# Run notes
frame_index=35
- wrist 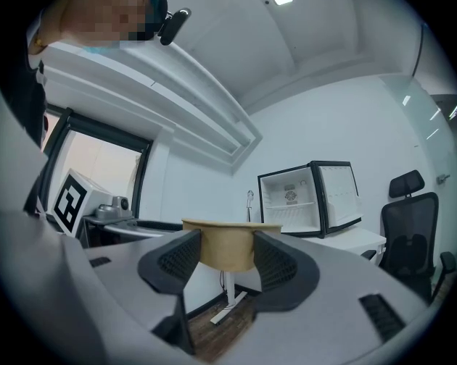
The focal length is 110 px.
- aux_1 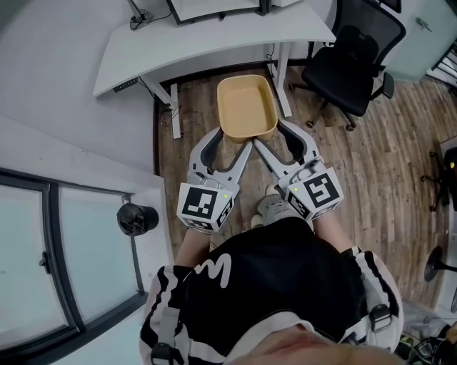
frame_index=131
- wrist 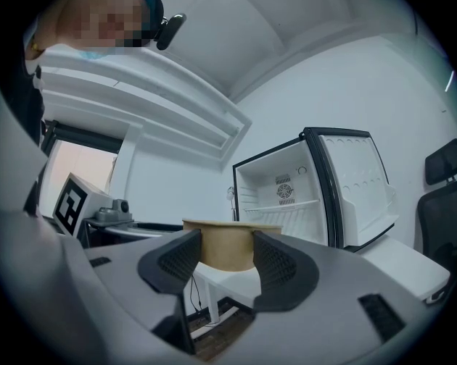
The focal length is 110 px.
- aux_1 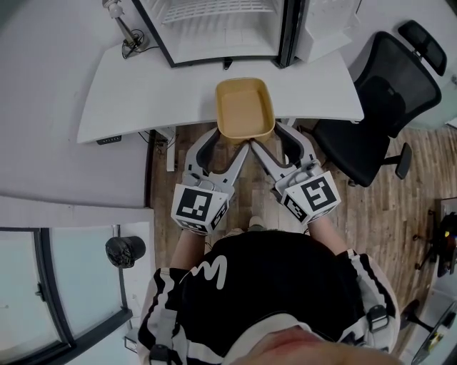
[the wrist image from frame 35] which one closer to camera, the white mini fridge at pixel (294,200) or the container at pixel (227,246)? the container
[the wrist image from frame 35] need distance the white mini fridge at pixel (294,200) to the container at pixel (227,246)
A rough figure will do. 0.94 metres
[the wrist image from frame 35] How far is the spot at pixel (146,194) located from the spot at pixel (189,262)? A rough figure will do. 0.81 metres
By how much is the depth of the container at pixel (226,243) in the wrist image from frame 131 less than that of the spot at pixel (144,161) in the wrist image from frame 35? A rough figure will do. 0.77 metres
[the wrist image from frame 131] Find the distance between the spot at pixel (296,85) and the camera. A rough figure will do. 0.73 metres
